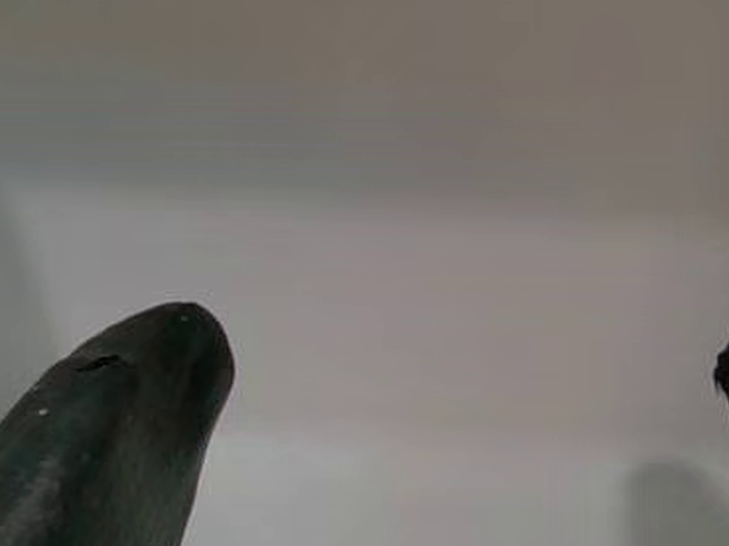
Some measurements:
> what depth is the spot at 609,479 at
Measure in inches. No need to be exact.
Its depth is about 6 in.
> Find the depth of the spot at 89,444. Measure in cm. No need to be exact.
Estimated at 7 cm.
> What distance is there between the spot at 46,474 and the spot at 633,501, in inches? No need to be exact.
Estimated: 5 in.
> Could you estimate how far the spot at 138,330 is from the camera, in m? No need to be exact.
Roughly 0.08 m from the viewpoint.
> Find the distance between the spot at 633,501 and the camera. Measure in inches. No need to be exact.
6 in or so.
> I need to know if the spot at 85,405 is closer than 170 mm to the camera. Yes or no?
Yes.
